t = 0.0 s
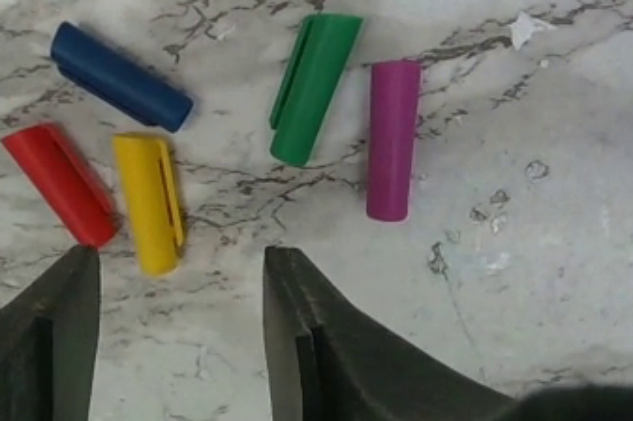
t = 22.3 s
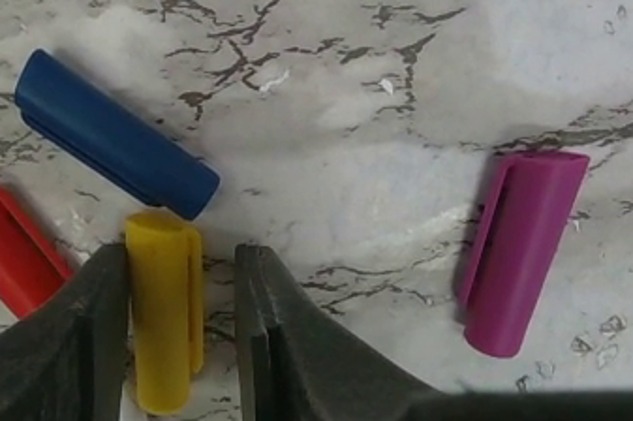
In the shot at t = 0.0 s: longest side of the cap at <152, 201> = 0.041 m
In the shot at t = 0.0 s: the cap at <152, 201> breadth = 0.016 m
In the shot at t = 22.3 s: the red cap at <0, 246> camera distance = 0.144 m
